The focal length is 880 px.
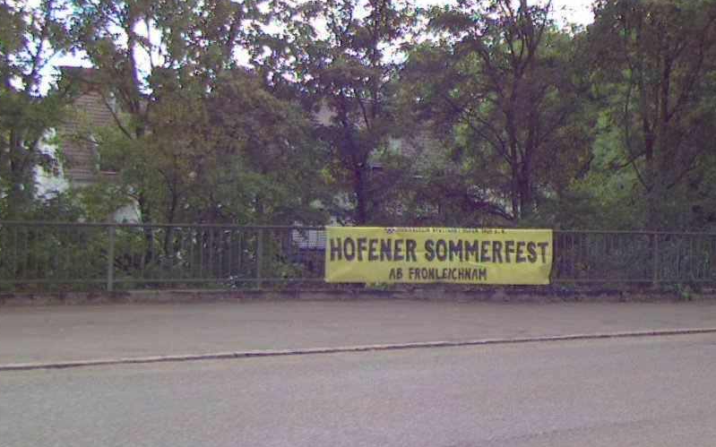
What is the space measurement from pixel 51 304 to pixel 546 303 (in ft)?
23.3

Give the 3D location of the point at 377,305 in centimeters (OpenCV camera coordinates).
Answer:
(29, 112, 1253)

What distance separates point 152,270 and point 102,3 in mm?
5546

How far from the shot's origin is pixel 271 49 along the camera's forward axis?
837 inches

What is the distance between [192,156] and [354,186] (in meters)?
3.63

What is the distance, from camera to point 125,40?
734 inches

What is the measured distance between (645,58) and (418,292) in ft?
26.9

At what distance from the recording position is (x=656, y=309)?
1286 cm

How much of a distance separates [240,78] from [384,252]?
4.02m

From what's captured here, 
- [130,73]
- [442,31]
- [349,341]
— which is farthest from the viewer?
[442,31]

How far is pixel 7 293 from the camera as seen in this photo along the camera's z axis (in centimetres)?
1307

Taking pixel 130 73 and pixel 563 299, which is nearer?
pixel 563 299

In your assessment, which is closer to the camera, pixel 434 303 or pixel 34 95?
pixel 434 303

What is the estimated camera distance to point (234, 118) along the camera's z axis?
606 inches

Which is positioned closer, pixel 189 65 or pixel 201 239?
pixel 201 239

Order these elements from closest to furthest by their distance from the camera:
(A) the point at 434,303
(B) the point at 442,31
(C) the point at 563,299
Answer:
(A) the point at 434,303, (C) the point at 563,299, (B) the point at 442,31

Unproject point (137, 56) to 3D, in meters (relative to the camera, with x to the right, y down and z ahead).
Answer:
(-4.56, -3.34, 18.53)

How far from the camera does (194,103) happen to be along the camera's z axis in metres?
15.0

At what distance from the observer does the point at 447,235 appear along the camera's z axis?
1517cm

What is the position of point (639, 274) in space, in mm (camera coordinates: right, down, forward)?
(5543, 970, 17110)

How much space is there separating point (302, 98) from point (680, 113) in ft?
25.1

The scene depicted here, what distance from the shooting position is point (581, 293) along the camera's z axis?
15223mm

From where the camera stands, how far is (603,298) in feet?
46.1
